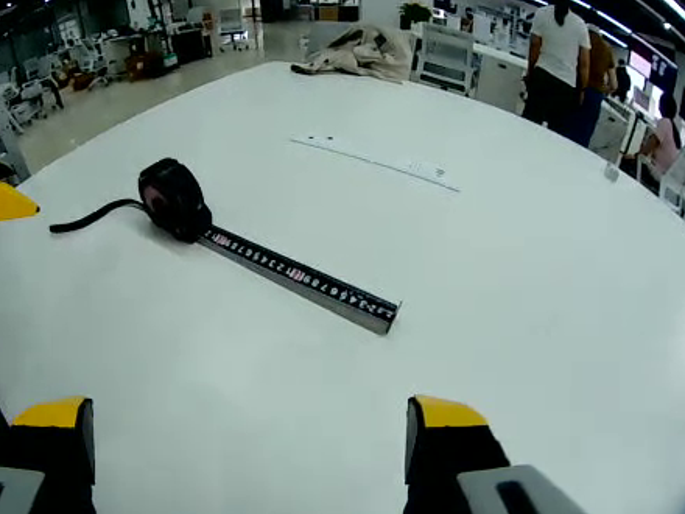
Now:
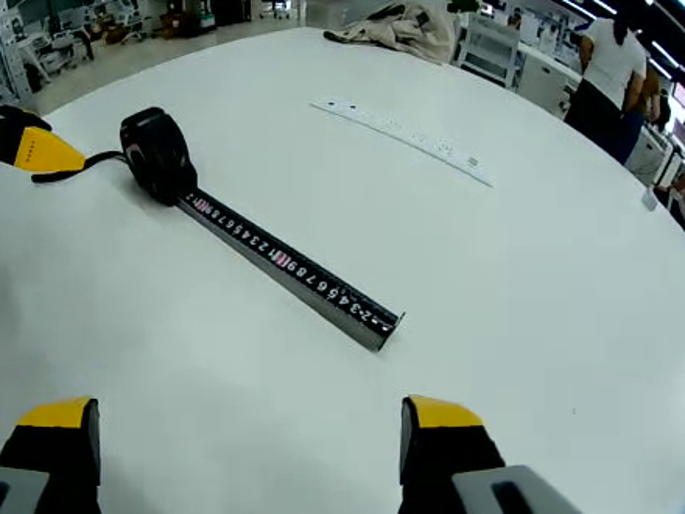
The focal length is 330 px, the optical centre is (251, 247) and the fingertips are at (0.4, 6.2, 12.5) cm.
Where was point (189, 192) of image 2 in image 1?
[207, 229]
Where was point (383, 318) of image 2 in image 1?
[386, 308]
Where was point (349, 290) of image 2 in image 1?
[355, 291]
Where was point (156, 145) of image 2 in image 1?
[177, 192]
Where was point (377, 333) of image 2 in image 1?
[384, 319]
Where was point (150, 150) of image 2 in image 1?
[172, 197]
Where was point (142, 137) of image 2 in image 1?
[163, 186]
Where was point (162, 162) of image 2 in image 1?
[183, 206]
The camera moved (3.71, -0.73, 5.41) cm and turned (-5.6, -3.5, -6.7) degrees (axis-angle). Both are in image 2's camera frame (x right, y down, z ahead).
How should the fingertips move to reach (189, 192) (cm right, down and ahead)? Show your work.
Same point in image 1: (207, 229)
Lens distortion: small
Without the rotation = (207, 229) rotated by (5.6, 3.5, 6.7) degrees = (231, 193)
Disparity in x = 231 - 189 = 42 px
Pixels from centre = 231 - 251 = -20 px
Depth = (focal length * move right - pixels from centre * move ahead) / disparity = (330 * 3.71 - (-20) * 5.41) / 42 = (1224.3 - (-108.2)) / 42 = 1332.5 / 42 = 31.7 cm
Right of the camera: about -6.2 cm
Down from the camera: about -5.5 cm
Offset = (right, down, depth) - fingertips = (-6.2, -5.5, 31.7) - (0.4, 6.2, 12.5) = (-6.6, -11.7, 19.2) cm
Between the fingers? no
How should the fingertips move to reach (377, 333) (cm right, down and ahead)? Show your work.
Same point in image 1: (384, 319)
Lens distortion: too large to triangulate
Depth: about 20.6 cm
Right of the camera: about 8.5 cm
Down from the camera: about 5.7 cm
Offset = (right, down, depth) - fingertips = (8.5, 5.7, 20.6) - (0.4, 6.2, 12.5) = (8.1, -0.5, 8.1) cm
Between the fingers? no
